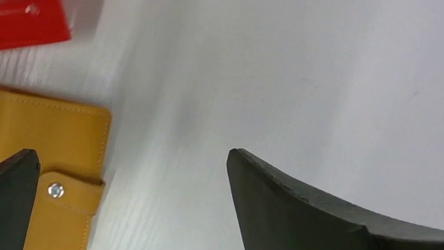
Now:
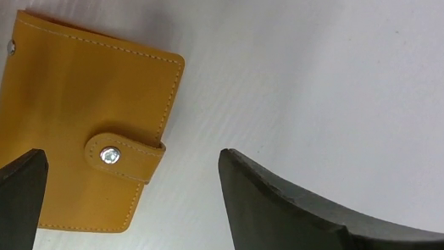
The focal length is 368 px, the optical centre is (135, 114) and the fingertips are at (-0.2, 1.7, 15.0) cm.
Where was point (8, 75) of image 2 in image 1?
out of view
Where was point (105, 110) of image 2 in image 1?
[52, 154]
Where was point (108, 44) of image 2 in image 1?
[53, 104]
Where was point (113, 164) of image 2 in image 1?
[60, 198]
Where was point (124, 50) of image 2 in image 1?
[65, 108]
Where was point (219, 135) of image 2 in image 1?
[149, 174]
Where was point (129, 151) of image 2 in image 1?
[72, 187]
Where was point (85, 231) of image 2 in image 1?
out of view
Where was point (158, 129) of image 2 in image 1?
[96, 169]
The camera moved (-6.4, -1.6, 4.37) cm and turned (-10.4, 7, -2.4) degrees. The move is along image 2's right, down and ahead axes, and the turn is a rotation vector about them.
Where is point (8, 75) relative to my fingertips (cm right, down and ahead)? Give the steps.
Same point in image 1: out of view, so can't triangulate
Estimated depth ≈ 15.8 cm
Right of the camera = (x − centre x) × depth / focal length = (8 − 135) × 15.8 / 368 = -5.5 cm
Down from the camera = (y − centre y) × depth / focal length = (75 − 114) × 15.8 / 368 = -1.7 cm
Offset = (right, down, depth) − fingertips = (-5.5, -1.7, 15.8) − (-0.2, 1.7, 15.0) = (-5.3, -3.4, 0.8) cm
Between the fingers? no
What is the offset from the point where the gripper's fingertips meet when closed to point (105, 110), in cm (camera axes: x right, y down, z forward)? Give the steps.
Same point in image 1: (52, 154)
Lens distortion: small
With the camera's turn undone = (52, 154) rotated by (10.4, -7, 2.4) degrees = (3, 83)
Shift in x = 3 − 105 = -102 px
Pixels from centre = 3 − 135 = -132 px
Depth = (focal length × move right − pixels from centre × move ahead) / shift = (368 × (-6.4) − (-132) × 4.37) / (-102) = (-2355.2 − (-576.84)) / (-102) = -1778.36 / (-102) = 17.4 cm
Right of the camera = (x − centre x) × depth / focal length = (105 − 135) × 17.4 / 368 = -1.4 cm
Down from the camera = (y − centre y) × depth / focal length = (110 − 114) × 17.4 / 368 = -0.2 cm
Offset = (right, down, depth) − fingertips = (-1.4, -0.2, 17.4) − (-0.2, 1.7, 15.0) = (-1.2, -1.9, 2.4) cm
Between the fingers? no
